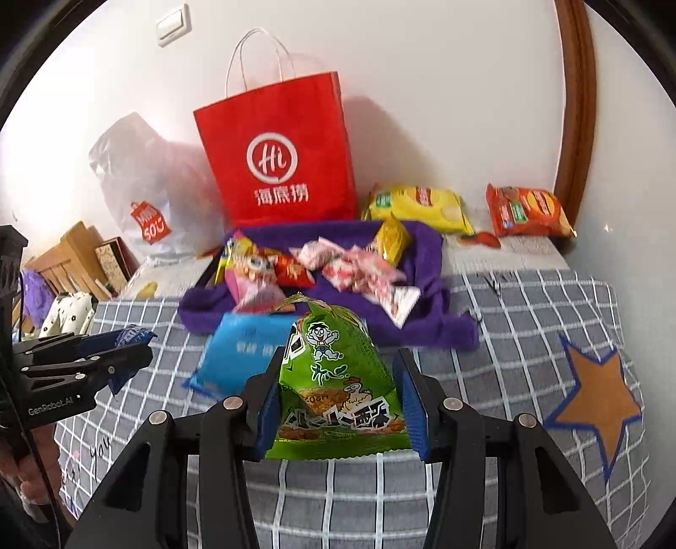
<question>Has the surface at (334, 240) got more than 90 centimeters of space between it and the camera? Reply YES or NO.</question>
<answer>NO</answer>
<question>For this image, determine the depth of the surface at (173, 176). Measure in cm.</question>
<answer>35.5 centimeters</answer>
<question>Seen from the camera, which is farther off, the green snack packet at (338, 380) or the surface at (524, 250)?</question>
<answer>the surface at (524, 250)</answer>
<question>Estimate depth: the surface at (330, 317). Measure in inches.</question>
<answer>3.9 inches</answer>
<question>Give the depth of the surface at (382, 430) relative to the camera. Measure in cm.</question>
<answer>9.8 centimeters</answer>
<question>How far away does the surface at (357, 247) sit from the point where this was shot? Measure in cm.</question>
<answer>38.3 centimeters</answer>
